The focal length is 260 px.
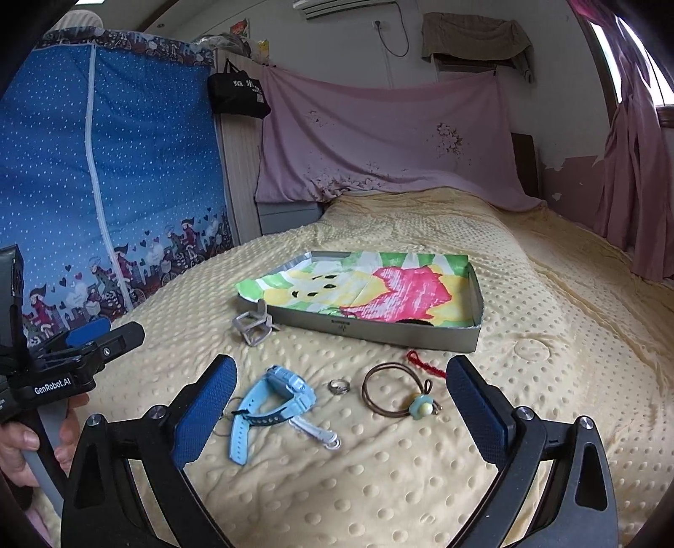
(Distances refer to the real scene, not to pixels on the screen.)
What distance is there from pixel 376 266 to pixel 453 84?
169.5 cm

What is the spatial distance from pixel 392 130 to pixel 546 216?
110.1cm

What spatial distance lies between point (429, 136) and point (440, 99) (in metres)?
0.321

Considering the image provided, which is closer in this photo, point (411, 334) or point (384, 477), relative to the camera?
point (384, 477)

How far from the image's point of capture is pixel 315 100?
1.520 m

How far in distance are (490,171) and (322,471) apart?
178.7 cm

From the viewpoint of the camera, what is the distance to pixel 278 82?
1486mm

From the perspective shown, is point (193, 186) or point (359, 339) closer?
point (359, 339)

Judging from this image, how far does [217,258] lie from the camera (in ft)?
2.177

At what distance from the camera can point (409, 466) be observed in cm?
15.0

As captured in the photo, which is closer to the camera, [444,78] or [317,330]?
[317,330]

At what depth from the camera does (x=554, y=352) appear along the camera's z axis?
0.229 m

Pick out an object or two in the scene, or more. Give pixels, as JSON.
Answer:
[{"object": "red string", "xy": [427, 367]}, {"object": "yellow dotted bedspread", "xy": [548, 401]}]

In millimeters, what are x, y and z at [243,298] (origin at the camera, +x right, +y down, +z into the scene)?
(-143, 21, 370)

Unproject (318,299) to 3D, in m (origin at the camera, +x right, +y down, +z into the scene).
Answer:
(-0.033, 0.024, 0.420)

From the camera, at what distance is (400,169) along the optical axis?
4.662ft

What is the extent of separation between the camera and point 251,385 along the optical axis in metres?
0.251

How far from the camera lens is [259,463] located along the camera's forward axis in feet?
0.551
